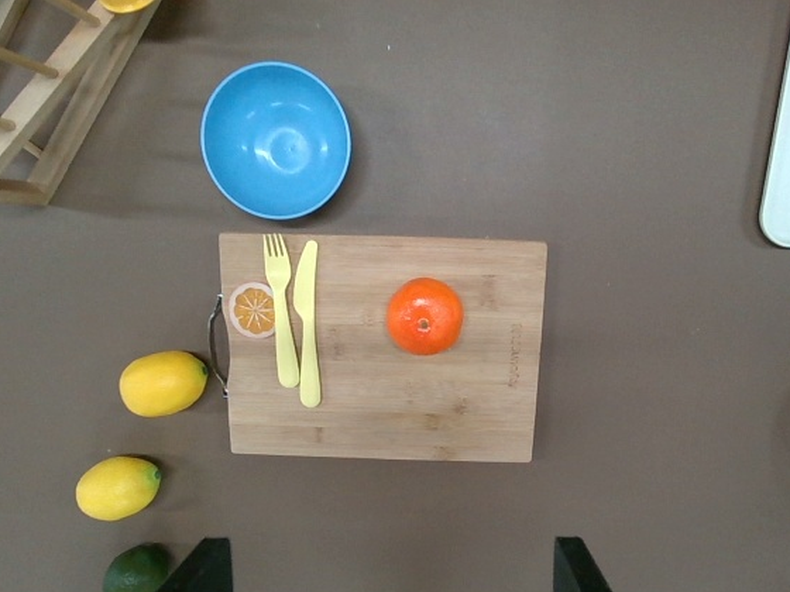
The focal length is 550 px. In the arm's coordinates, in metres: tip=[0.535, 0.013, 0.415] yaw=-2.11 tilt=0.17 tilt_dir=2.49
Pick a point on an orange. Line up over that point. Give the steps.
Orange: at (426, 315)
Spot straight below the gripper: (424, 315)
Error right in the picture ≈ 0.002 m
Error up in the picture ≈ 0.000 m
Picture right, in the arm's axes = (cos(yaw), sin(yaw)) = (cos(-2.11), sin(-2.11)) = (-0.513, -0.858)
Picture up, in the arm's axes = (-sin(yaw), cos(yaw)) = (0.858, -0.513)
Move = error right × picture right + error up × picture up = 0.002 × (-0.513, -0.858) + 0.000 × (0.858, -0.513) = (-0.001, -0.002) m
Goal = tip + move = (0.535, 0.013) + (-0.001, -0.002) = (0.534, 0.011) m
Length of the move = √((-0.001)² + (-0.002)²) = 0.002 m
Lined up before the move (within 0.02 m)? 0.002 < 0.02, so yes
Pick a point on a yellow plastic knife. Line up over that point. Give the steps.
Yellow plastic knife: at (304, 291)
Spot straight below the gripper: (424, 315)
Error right in the picture ≈ -0.124 m
Error up in the picture ≈ 0.016 m
Picture right, in the arm's axes = (cos(yaw), sin(yaw)) = (cos(-2.11), sin(-2.11)) = (-0.513, -0.858)
Picture up, in the arm's axes = (-sin(yaw), cos(yaw)) = (0.858, -0.513)
Move = error right × picture right + error up × picture up = -0.124 × (-0.513, -0.858) + 0.016 × (0.858, -0.513) = (0.077, 0.098) m
Goal = tip + move = (0.535, 0.013) + (0.077, 0.098) = (0.612, 0.111) m
Length of the move = √(0.077² + 0.098²) = 0.125 m
Lined up before the move (within 0.02 m)? 0.125 ≥ 0.02, so no
